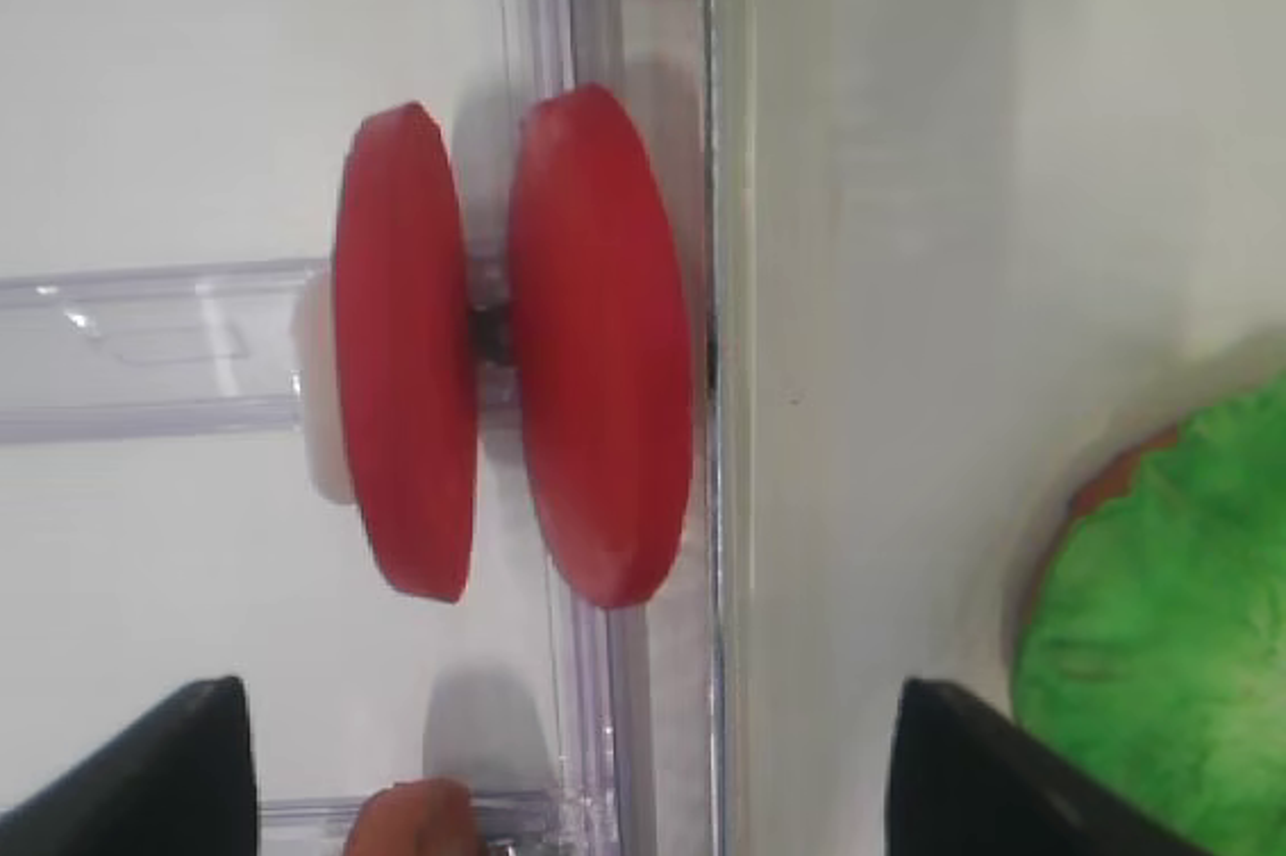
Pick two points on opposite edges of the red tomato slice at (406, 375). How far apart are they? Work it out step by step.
True size ≈ 7.2 cm
Endpoints: (383, 114), (427, 596)
Size in the image = √((427 − 383)² + (596 − 114)²) = 484 px
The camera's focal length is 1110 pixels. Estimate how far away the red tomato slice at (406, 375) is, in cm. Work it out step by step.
Depth = focal length × true size / size in the image = 1110 × 7.2 / 484 = 16.5 cm
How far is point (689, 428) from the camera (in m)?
0.15
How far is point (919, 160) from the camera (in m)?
0.22
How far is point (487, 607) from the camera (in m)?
0.25
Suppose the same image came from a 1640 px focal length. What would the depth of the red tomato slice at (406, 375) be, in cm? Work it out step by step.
Depth = focal length × true size / size in the image = 1640 × 7.2 / 484 = 24.4 cm
